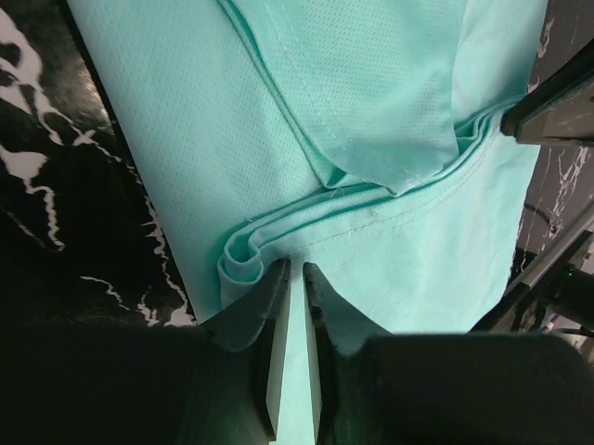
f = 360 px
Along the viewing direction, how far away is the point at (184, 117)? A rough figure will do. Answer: Roughly 4 inches.
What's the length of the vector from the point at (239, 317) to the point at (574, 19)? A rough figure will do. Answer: Around 12 inches.
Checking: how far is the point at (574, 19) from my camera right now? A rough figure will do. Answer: Its depth is about 10 inches.
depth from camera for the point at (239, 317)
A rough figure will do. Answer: Depth: 3 inches.
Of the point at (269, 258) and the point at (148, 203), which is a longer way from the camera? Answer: The farther one is the point at (269, 258).
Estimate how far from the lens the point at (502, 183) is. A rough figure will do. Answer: Somewhere near 9 inches.
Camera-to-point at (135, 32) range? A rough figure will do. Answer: I'd estimate 4 inches.
